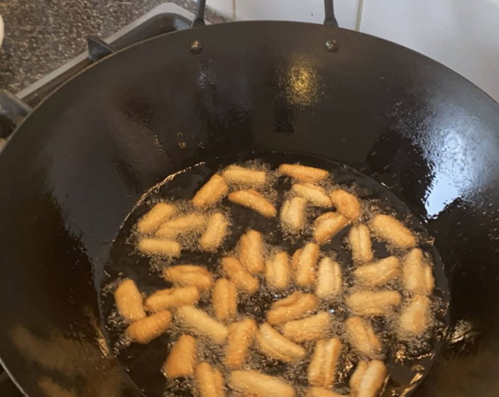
How much distance separates the camera from the fried dough piece at 373,302, in cm?

72

Give me the range from the camera to the surface at 378,211. Use cm.

79

What's the distance from my viewpoint to the surface at 429,80, in cm?

74

is the camera less than 100 centimetres away from the surface at 352,317
Answer yes or no.

yes

What's the distance to the surface at 195,326 from the camera position, in cm?

71

